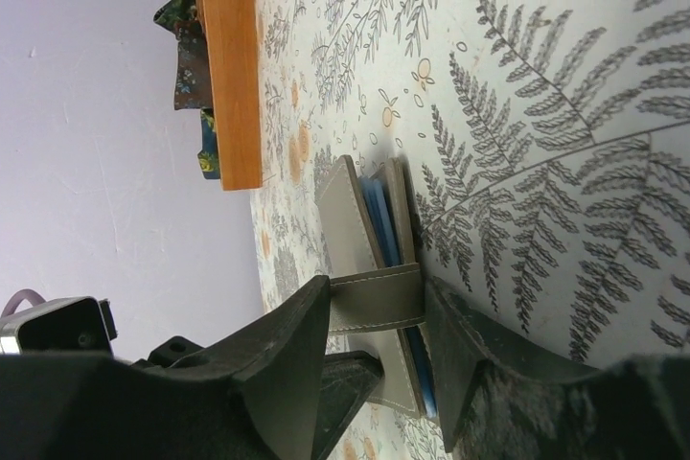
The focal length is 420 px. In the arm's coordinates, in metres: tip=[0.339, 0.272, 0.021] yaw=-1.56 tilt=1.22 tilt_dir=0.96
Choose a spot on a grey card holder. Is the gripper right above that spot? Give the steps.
Grey card holder: pixel (378, 306)
Spot straight below the gripper: (378, 285)
Offset right in the image ~ 0.003 m
Offset up in the image ~ -0.007 m
Image right, in the arm's axes = (cos(yaw), sin(yaw)) = (cos(-1.56), sin(-1.56)) = (0.011, -1.000)
Image up, in the arm's axes = (-sin(yaw), cos(yaw)) = (1.000, 0.011)
Move = offset right * image right + offset up * image up = 0.003 * (0.011, -1.000) + (-0.007) * (1.000, 0.011) = (-0.007, -0.003) m
Goal = tip + move = (0.339, 0.272) + (-0.007, -0.003) = (0.332, 0.269) m
Length of the move = sqrt((-0.007)**2 + (-0.003)**2) = 0.008 m
Lined up (within 0.02 m)? 0.008 < 0.02, so yes
